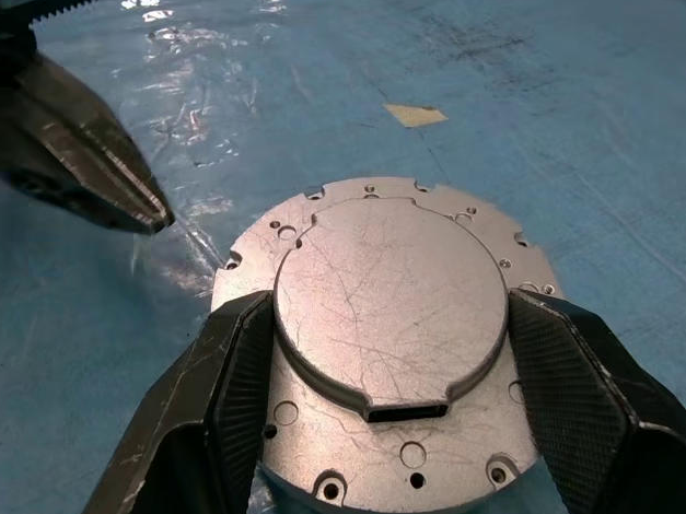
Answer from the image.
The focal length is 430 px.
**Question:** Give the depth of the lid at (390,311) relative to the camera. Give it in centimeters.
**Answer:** 9.3

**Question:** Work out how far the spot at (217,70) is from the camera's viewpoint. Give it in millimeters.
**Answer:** 243

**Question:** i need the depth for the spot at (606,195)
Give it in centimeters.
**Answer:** 16.4

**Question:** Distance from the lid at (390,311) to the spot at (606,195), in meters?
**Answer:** 0.120

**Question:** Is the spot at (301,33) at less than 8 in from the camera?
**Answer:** no

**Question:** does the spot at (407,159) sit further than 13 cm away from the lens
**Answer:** yes

